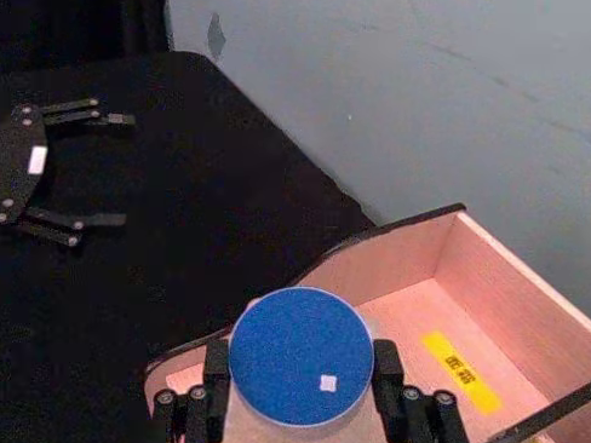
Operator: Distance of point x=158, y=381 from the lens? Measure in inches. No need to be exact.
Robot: 9 inches
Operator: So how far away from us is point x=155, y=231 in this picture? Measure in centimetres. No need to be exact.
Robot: 44 centimetres
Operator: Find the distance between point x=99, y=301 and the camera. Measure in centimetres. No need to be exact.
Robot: 38 centimetres
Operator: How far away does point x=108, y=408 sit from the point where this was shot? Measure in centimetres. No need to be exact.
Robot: 31 centimetres
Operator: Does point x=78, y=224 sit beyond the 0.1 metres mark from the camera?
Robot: yep
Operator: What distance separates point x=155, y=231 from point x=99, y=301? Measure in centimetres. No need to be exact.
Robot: 9 centimetres
